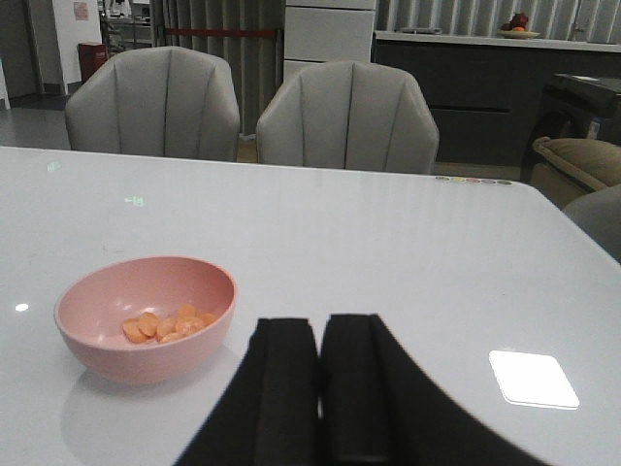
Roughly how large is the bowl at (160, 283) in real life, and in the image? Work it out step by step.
True span ≈ 12.9 cm
Edges: (64, 340), (234, 298)
Apparent span = sqrt((234 - 64)^2 + (340 - 298)^2) = 175 px
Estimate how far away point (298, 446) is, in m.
0.08
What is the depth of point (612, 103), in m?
1.56
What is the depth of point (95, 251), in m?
0.56
